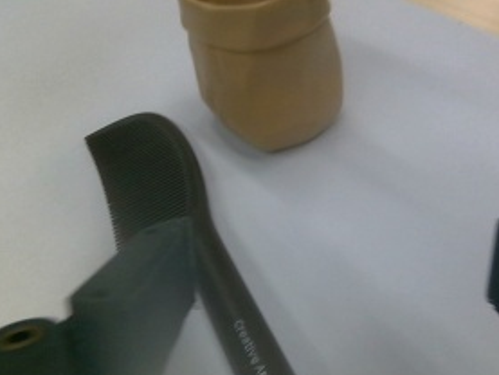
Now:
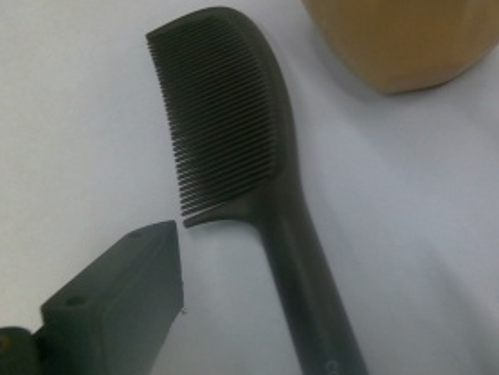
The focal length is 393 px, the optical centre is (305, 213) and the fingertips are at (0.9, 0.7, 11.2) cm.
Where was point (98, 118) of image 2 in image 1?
[43, 200]
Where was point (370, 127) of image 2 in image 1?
[262, 177]
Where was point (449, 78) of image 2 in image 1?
[311, 135]
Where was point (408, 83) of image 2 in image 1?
[282, 141]
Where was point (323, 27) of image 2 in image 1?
[219, 113]
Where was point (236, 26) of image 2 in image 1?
[157, 123]
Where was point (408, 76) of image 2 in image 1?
[280, 135]
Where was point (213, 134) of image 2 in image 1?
[141, 194]
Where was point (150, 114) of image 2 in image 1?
[88, 191]
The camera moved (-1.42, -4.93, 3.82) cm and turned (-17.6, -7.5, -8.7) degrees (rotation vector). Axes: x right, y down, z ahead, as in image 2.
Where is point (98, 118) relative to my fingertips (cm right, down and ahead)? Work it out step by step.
Match in image 1: (43, 200)
Lens distortion: small
Corrected for the turn = (43, 200) rotated by (17.6, 7.5, 8.7) degrees = (110, 43)
Shift in y = 43 − 118 = -75 px
Pixels from centre = 43 − 213 = -170 px
Depth = (focal length × move down − pixels from centre × move ahead) ÷ shift = (393 × (-4.93) − (-170) × 3.82) ÷ (-75) = (-1937.49 − (-649.4)) ÷ (-75) = -1288.09 ÷ (-75) = 17.2 cm
Right of the camera = (x − centre x) × depth ÷ focal length = (98 − 305) × 17.2 ÷ 393 = -9.1 cm
Down from the camera = (y − centre y) × depth ÷ focal length = (118 − 213) × 17.2 ÷ 393 = -4.2 cm
From the fingertips = (right, down, depth) − fingertips = (-9.1, -4.2, 17.2) − (0.9, 0.7, 11.2) = (-10.0, -4.9, 6.0) cm
Between the fingers? no
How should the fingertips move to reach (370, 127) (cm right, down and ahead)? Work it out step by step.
Match in image 1: (262, 177)
Lens distortion: small
Corrected for the turn = (262, 177) rotated by (17.6, 7.5, 8.7) degrees = (329, 46)
Shift in y = 46 − 127 = -81 px
Pixels from centre = 46 − 213 = -167 px
Depth = (focal length × move down − pixels from centre × move ahead) ÷ shift = (393 × (-4.93) − (-167) × 3.82) ÷ (-81) = (-1937.49 − (-637.94)) ÷ (-81) = -1299.55 ÷ (-81) = 16.0 cm
Right of the camera = (x − centre x) × depth ÷ focal length = (370 − 305) × 16.0 ÷ 393 = 2.6 cm
Down from the camera = (y − centre y) × depth ÷ focal length = (127 − 213) × 16.0 ÷ 393 = -3.5 cm
From the fingertips = (right, down, depth) − fingertips = (2.6, -3.5, 16.0) − (0.9, 0.7, 11.2) = (1.7, -4.2, 4.8) cm
Between the fingers? no
